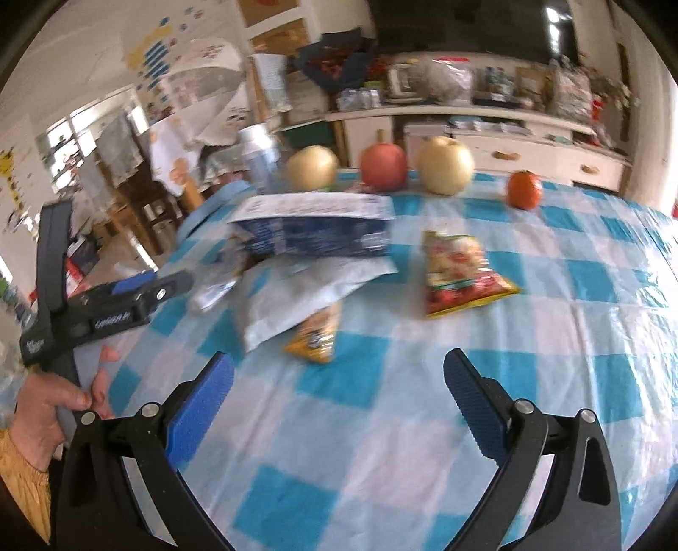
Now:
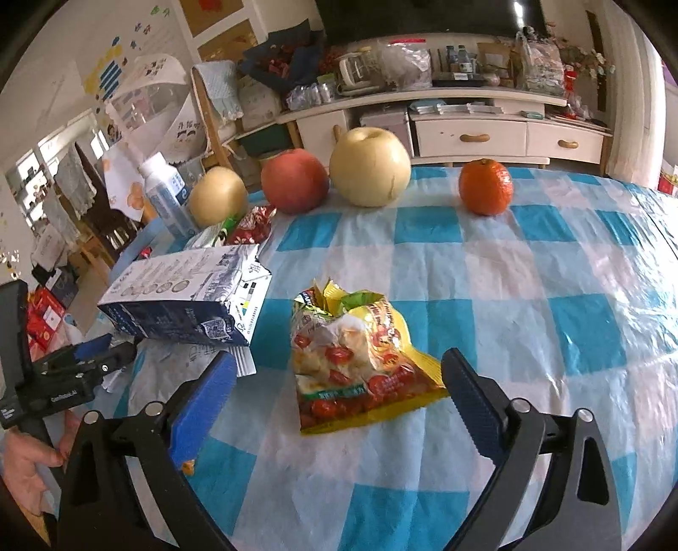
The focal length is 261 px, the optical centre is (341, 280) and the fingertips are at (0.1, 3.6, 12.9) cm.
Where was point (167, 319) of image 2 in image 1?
[324, 233]
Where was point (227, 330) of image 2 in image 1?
[384, 241]
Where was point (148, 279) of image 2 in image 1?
[295, 206]
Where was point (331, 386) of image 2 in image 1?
[453, 279]
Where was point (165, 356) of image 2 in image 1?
[301, 269]
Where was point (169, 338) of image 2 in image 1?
[313, 251]
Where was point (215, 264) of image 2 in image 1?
[363, 202]
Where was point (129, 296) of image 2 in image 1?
[288, 213]
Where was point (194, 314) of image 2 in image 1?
[361, 228]
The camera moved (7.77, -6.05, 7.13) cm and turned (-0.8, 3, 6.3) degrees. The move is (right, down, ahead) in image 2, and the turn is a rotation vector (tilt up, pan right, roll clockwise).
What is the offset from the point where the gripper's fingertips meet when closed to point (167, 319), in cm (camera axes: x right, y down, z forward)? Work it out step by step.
Match in image 1: (324, 233)
Lens distortion: too large to triangulate
Estimated depth ≈ 12.4 cm
Right of the camera ≈ -10.0 cm
Down from the camera ≈ 2.2 cm
From the fingertips = (right, down, depth) - fingertips = (-10.0, 2.2, 12.4) - (0.1, 3.6, 12.9) = (-10.1, -1.4, -0.5) cm
If I closed now, would that point be between the fingertips? no
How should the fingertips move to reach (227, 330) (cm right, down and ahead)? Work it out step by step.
Match in image 1: (384, 241)
Lens distortion: small
With the camera's turn undone = (384, 241) rotated by (0.8, -3, -6.3) degrees = (365, 234)
Shift in x = 365 - 227 = 138 px
Pixels from centre = 365 - 341 = 24 px
Depth = (focal length · move right - pixels from centre · move ahead) / shift = (261 · 7.77 - 24 · 7.13) / 138 = (2027.97 - 171.12) / 138 = 1856.85 / 138 = 13.5 cm
Right of the camera ≈ -6.4 cm
Down from the camera ≈ 2.8 cm
From the fingertips = (right, down, depth) - fingertips = (-6.4, 2.8, 13.5) - (0.1, 3.6, 12.9) = (-6.5, -0.8, 0.6) cm
If I closed now, would that point be between the fingertips? no
